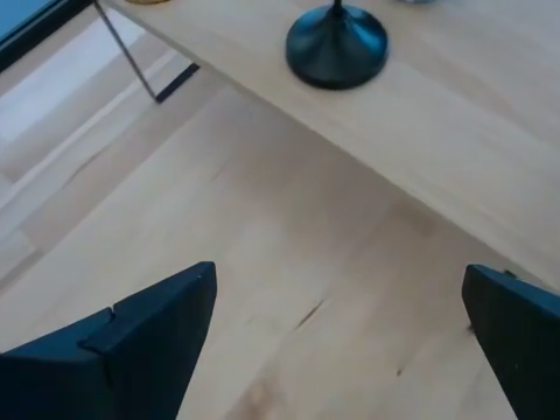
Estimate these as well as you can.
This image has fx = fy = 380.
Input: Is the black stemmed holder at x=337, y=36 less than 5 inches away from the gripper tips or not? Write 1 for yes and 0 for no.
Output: 0
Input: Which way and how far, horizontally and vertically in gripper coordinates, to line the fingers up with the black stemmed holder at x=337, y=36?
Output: right 0.4 inches, up 3.1 inches
